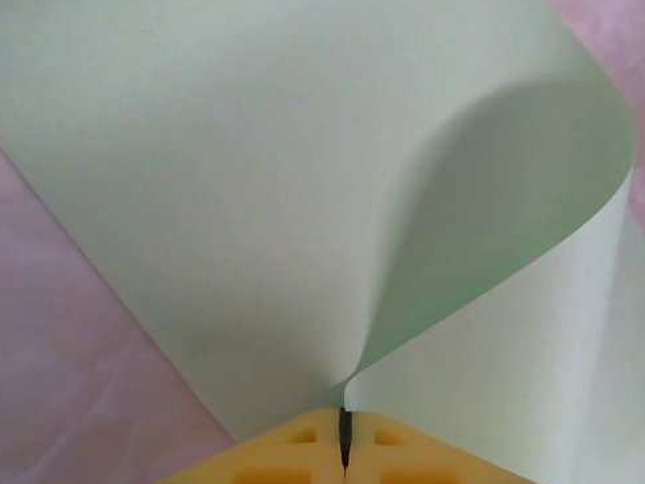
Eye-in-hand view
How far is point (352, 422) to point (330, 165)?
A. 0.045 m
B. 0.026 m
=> A.
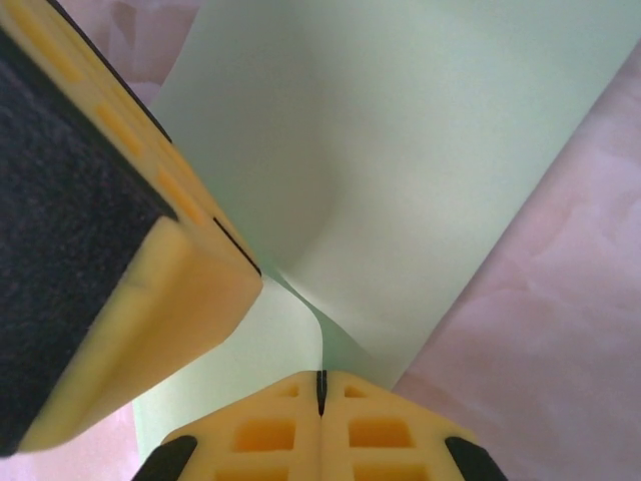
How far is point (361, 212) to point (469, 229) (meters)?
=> 0.025 m.
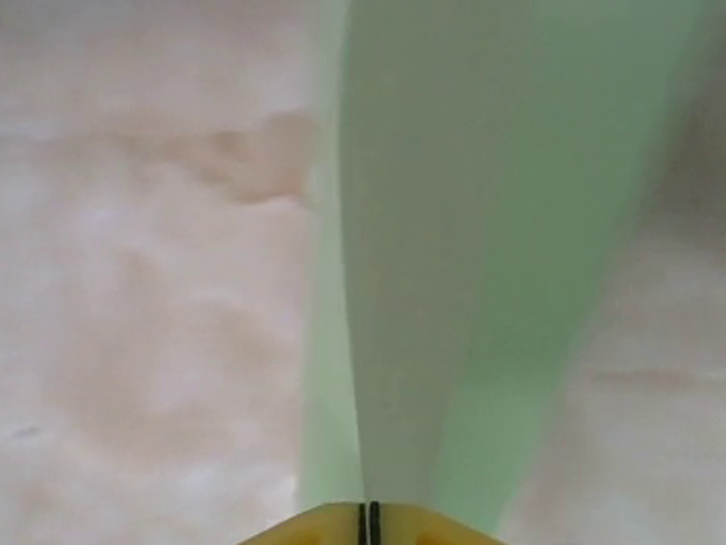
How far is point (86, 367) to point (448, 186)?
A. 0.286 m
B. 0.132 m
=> B.
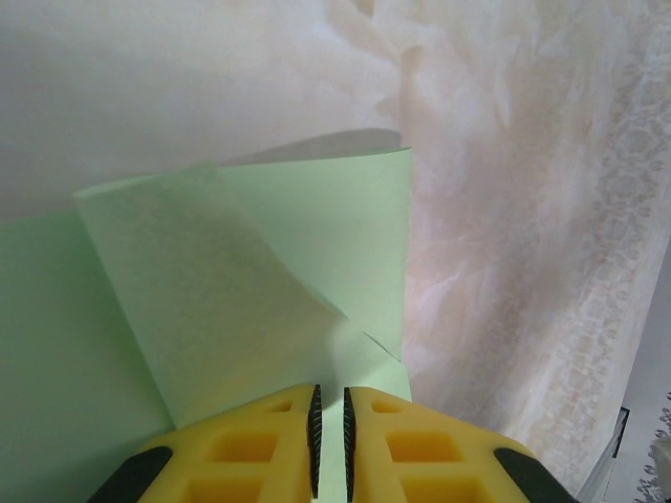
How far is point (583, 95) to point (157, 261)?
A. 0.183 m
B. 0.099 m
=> A.
